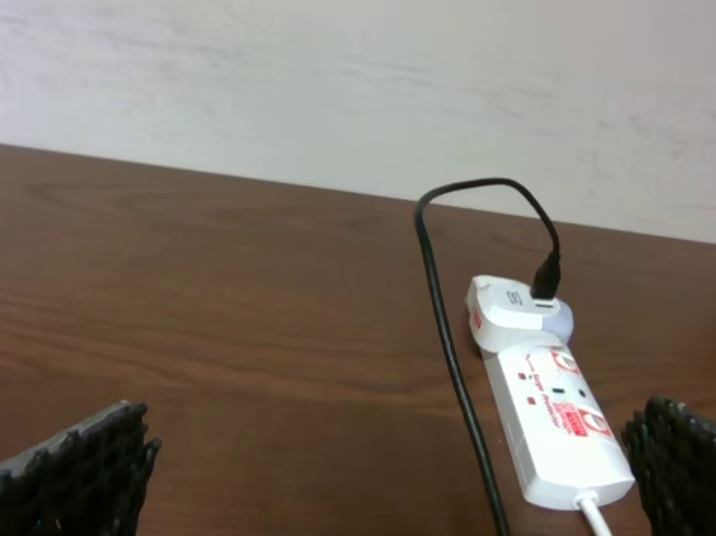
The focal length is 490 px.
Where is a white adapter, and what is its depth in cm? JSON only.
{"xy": [567, 452], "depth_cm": 28.0}
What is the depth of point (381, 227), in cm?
53.6
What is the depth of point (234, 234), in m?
0.481
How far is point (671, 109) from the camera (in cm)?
57.2
